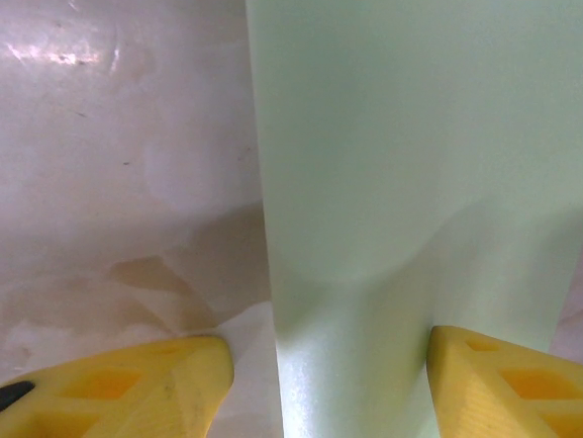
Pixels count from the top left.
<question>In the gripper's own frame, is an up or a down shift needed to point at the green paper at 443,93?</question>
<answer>up</answer>
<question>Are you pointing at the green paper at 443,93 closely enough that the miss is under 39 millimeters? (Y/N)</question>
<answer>N</answer>
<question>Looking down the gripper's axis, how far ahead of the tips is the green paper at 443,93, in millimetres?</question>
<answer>7 millimeters</answer>
